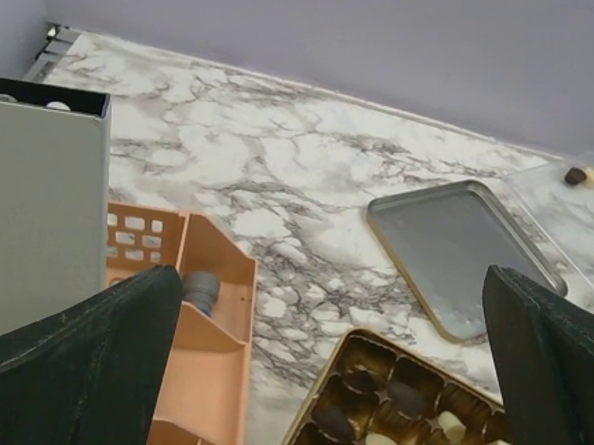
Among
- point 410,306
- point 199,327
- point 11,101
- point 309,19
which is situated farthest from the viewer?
point 309,19

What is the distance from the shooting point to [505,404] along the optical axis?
125mm

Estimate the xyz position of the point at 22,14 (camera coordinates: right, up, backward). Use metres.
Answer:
(-0.318, 0.243, -0.656)

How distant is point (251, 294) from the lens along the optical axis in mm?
459

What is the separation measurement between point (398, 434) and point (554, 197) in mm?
446

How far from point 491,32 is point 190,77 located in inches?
15.13

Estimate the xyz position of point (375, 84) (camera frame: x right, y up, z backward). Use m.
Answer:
(0.109, 0.190, -0.733)

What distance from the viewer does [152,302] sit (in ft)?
0.431

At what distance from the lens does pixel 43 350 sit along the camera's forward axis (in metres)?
0.091

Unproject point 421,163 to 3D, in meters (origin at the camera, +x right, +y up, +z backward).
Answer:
(0.161, 0.077, -0.685)

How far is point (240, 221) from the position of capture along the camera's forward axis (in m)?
0.556

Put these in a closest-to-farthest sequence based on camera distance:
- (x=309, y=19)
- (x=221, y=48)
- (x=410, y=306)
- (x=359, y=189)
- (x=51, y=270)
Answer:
(x=51, y=270) < (x=410, y=306) < (x=359, y=189) < (x=309, y=19) < (x=221, y=48)

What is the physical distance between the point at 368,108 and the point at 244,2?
8.29 inches

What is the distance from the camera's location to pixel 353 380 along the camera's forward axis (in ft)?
1.378

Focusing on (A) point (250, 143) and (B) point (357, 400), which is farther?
(A) point (250, 143)

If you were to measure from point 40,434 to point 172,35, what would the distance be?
696 mm

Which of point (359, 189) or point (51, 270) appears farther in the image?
point (359, 189)

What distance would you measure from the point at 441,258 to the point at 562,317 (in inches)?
19.50

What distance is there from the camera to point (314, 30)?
0.687 metres

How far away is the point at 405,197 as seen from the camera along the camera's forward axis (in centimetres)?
62.9

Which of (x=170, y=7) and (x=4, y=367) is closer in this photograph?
(x=4, y=367)

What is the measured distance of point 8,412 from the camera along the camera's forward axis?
0.079 m

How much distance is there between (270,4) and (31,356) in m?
0.649
